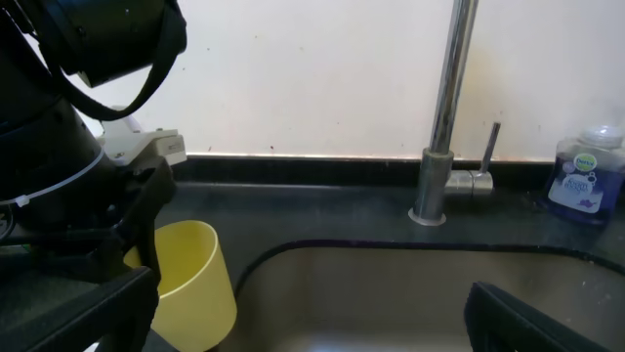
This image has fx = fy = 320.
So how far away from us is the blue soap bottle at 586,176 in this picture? 40.7 cm.
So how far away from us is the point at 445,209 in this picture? 45.1 cm.
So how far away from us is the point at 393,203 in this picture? 46.5 cm.
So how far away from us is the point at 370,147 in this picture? 50.5 cm.
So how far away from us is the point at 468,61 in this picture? 45.0 cm.
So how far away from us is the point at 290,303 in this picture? 36.2 cm.
